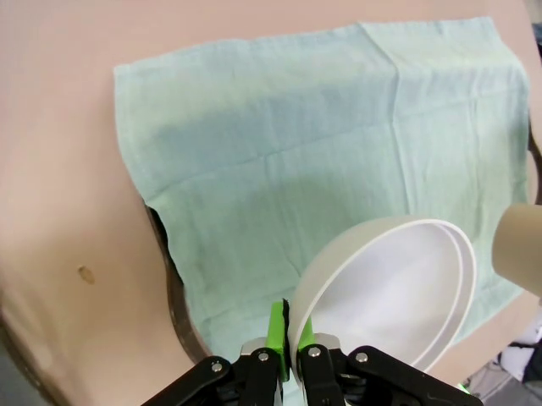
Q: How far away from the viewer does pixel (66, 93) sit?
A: 16.4 centimeters.
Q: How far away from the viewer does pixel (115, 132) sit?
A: 18.0 centimeters.
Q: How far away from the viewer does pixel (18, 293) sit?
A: 17.6 centimeters.
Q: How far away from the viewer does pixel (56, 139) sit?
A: 16.8 centimeters.
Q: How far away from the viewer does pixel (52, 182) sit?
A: 17.3 centimeters.
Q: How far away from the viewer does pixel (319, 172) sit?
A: 23.3 centimeters.
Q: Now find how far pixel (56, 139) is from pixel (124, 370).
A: 19.5 centimeters.
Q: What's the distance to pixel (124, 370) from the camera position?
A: 22.1 centimeters.
